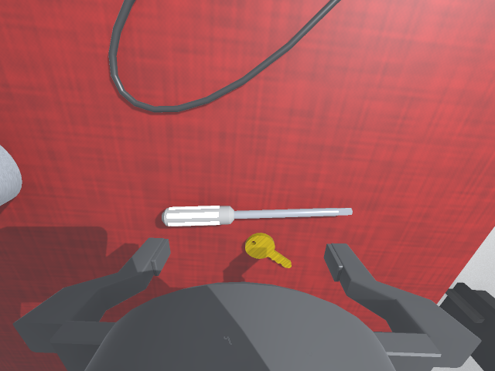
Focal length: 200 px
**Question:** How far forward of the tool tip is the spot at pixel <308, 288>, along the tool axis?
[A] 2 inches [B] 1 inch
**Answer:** [A]

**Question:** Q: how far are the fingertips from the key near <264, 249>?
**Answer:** 2 inches

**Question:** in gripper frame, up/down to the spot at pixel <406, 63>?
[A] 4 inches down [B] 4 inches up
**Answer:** [B]

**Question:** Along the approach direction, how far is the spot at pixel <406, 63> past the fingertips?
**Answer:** 2 inches

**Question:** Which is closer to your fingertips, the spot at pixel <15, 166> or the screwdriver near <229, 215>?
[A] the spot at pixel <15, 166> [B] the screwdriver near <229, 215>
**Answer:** [B]

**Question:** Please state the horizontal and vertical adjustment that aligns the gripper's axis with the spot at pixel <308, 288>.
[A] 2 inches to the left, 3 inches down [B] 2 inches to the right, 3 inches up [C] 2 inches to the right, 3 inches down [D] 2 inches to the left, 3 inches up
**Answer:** [C]

